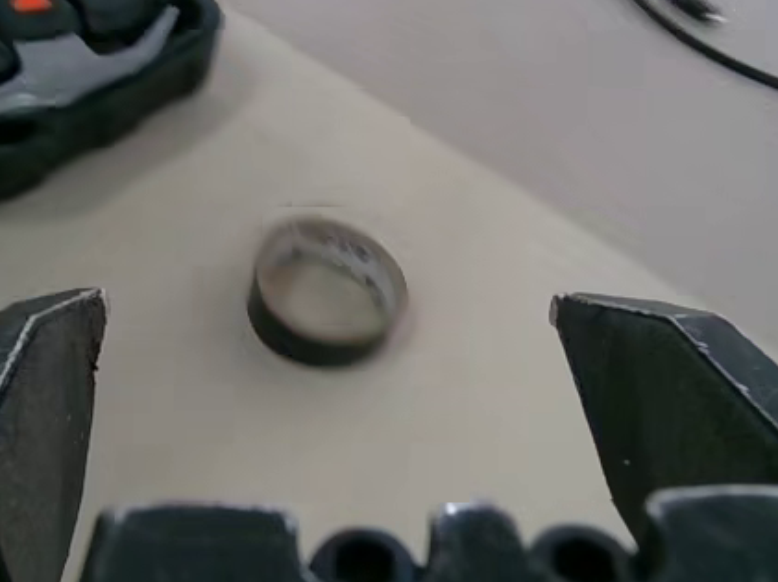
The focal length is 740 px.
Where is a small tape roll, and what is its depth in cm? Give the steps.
Pixel: (326, 303)
Edge pixels: (256, 271), (400, 319)
Span in the image = √((400 - 256)² + (319 - 271)²) = 152 px
Actual span ≈ 4.8 cm
Depth = focal length × actual span / span in the image = 740 × 4.8 / 152 = 23.4 cm
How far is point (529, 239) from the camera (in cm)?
29.0
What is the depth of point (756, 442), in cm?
6.4
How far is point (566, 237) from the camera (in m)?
0.295
